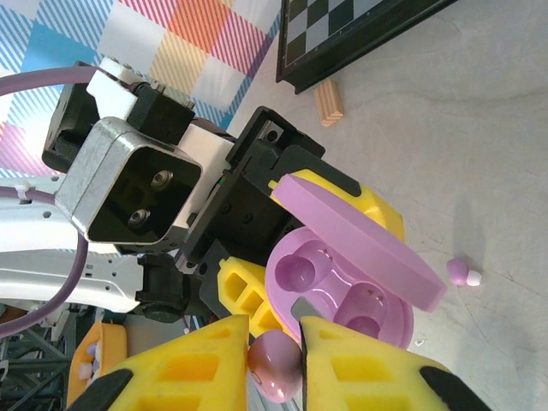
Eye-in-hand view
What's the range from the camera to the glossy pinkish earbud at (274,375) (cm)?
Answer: 8.4
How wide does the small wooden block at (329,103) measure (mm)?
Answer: 32
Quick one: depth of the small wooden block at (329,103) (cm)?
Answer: 43.7
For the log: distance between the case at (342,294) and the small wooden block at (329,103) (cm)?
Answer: 36.3
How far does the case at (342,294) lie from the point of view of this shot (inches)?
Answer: 4.6
